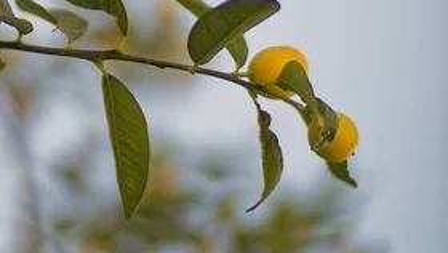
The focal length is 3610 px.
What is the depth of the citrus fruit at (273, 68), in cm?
156.4
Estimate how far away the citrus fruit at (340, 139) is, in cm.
154.4
